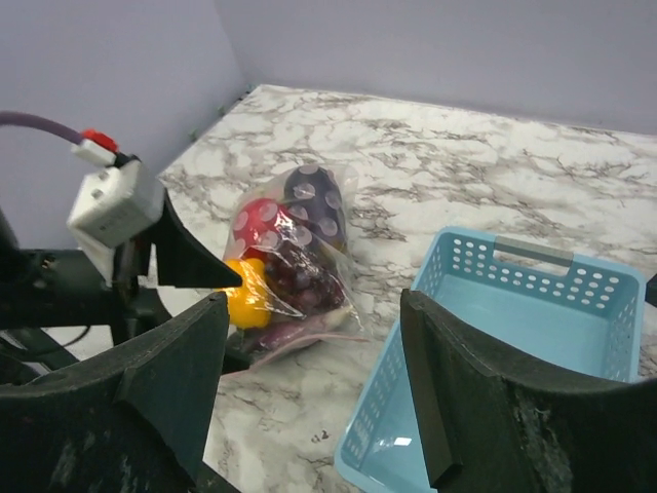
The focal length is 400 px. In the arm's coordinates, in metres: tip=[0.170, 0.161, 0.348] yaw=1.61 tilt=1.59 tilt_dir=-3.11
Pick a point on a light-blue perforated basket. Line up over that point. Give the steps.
Light-blue perforated basket: pixel (576, 318)
Where the gripper would land: (400, 488)
Offset right in the picture ≈ 0.222 m
Offset up in the picture ≈ 0.158 m
Picture right, in the arm's axes = (cos(yaw), sin(yaw)) = (cos(1.61), sin(1.61)) = (-0.039, 0.999)
Picture up, in the arm's axes = (-sin(yaw), cos(yaw)) = (-0.999, -0.039)
Move = offset right × picture right + offset up × picture up = 0.222 × (-0.039, 0.999) + 0.158 × (-0.999, -0.039) = (-0.167, 0.216) m
New position = tip + move = (0.170, 0.161) + (-0.167, 0.216) = (0.003, 0.377) m
Distance to move = √((-0.167)² + 0.216²) = 0.273 m
Lined up already (within 0.02 m)? 0.273 ≥ 0.02, so no
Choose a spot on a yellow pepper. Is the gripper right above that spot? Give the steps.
Yellow pepper: pixel (249, 312)
Where the gripper would land: (400, 488)
Offset right in the picture ≈ -0.140 m
Offset up in the picture ≈ 0.165 m
Picture right, in the arm's axes = (cos(yaw), sin(yaw)) = (cos(1.61), sin(1.61)) = (-0.039, 0.999)
Picture up, in the arm's axes = (-sin(yaw), cos(yaw)) = (-0.999, -0.039)
Move = offset right × picture right + offset up × picture up = -0.140 × (-0.039, 0.999) + 0.165 × (-0.999, -0.039) = (-0.159, -0.146) m
New position = tip + move = (0.170, 0.161) + (-0.159, -0.146) = (0.011, 0.015) m
Distance to move = √((-0.159)² + (-0.146)²) = 0.216 m
Lined up (within 0.02 m)? 0.216 ≥ 0.02, so no
